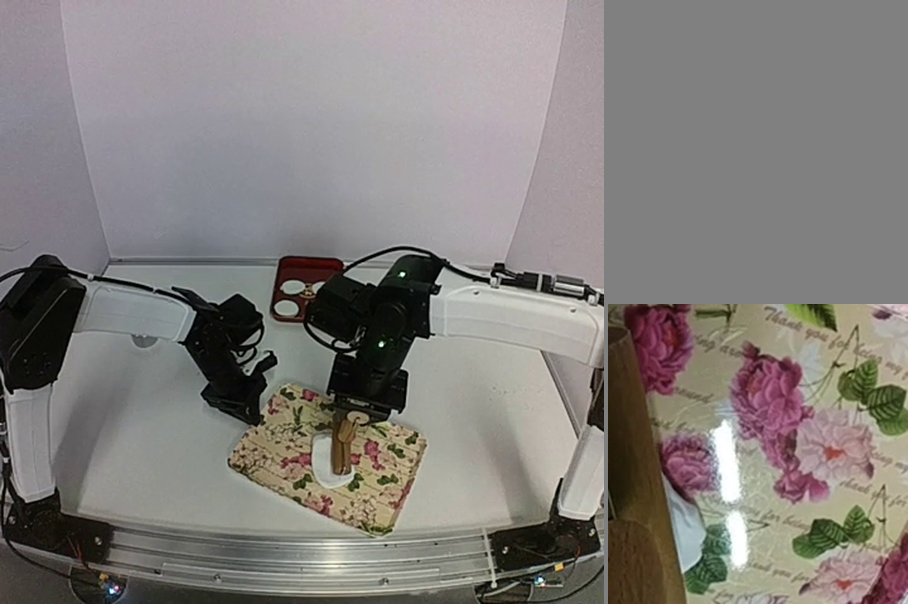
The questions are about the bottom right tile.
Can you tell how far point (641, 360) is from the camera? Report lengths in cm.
18.4
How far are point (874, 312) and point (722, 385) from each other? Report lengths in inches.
2.6
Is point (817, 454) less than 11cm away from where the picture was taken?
No.
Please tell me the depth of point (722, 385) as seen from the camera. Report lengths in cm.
19.2
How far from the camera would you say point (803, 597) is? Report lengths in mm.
235
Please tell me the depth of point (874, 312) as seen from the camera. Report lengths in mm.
191
